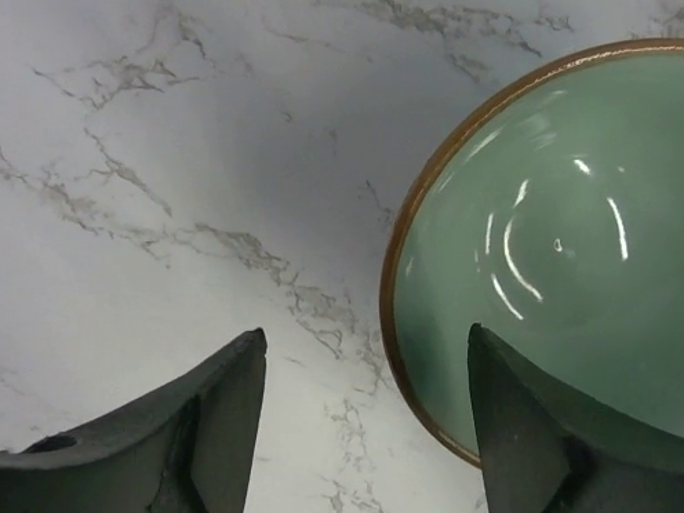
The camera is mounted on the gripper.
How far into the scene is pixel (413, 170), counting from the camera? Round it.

18 cm.

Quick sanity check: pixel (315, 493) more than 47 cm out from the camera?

No.

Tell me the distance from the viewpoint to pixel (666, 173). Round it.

14 cm.

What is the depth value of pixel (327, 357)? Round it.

21 cm.

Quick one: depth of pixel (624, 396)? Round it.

15 cm.

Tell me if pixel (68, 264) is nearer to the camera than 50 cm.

Yes.

